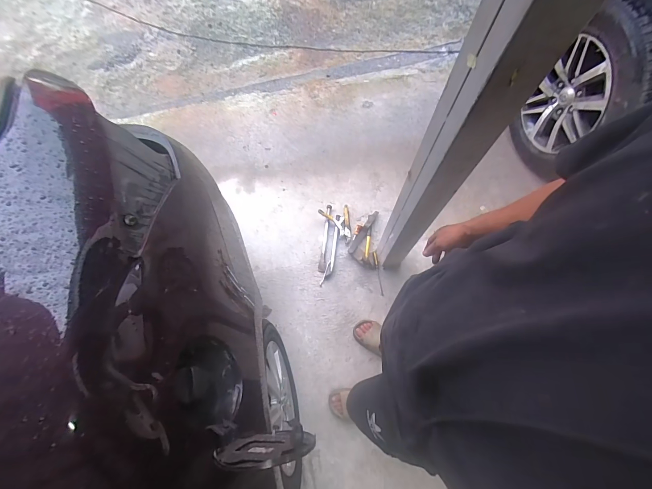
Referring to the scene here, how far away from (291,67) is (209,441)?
2423 millimetres

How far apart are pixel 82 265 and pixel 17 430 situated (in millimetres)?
199

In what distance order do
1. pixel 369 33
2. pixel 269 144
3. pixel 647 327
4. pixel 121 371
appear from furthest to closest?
pixel 369 33, pixel 269 144, pixel 121 371, pixel 647 327

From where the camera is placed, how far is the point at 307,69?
2222mm

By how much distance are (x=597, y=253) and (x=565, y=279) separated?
0.102 feet

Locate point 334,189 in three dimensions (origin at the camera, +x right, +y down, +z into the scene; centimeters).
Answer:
(5.1, -31.9, 172.8)

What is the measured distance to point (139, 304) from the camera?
18.66 inches

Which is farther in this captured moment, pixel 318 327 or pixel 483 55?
pixel 318 327

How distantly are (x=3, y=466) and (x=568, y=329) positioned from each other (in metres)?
0.517

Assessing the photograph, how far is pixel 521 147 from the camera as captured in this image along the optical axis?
1479 mm

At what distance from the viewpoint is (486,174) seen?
1.645 meters

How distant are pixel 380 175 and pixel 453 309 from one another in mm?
1499

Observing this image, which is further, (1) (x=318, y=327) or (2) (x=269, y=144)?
(2) (x=269, y=144)

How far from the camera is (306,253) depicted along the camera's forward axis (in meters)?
1.538

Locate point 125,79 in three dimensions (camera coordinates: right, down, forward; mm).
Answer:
(-1506, -1241, 2227)

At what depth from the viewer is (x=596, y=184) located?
0.243 m

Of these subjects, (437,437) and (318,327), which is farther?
(318,327)

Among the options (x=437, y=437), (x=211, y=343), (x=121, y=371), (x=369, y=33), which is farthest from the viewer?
(x=369, y=33)

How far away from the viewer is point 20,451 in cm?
30.4

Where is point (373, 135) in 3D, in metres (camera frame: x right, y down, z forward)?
(0.302, -0.696, 1.897)

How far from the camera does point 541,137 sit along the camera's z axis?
151.7 centimetres

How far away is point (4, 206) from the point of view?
40.1 cm

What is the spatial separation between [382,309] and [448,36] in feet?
7.175
